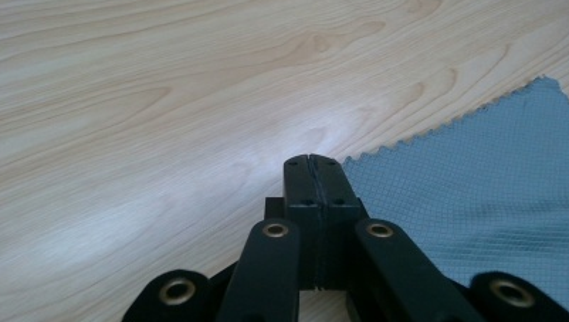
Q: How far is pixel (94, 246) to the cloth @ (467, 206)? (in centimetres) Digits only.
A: 19.2
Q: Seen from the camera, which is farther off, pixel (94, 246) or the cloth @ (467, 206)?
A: cloth @ (467, 206)
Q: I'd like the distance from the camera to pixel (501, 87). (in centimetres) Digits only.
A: 22.4
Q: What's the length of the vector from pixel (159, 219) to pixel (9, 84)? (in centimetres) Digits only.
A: 11.2
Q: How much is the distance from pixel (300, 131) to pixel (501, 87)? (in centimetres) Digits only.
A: 15.8
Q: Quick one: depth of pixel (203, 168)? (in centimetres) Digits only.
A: 15.8
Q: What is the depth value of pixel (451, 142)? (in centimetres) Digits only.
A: 19.3
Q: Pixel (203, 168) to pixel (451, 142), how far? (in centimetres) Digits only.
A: 15.1
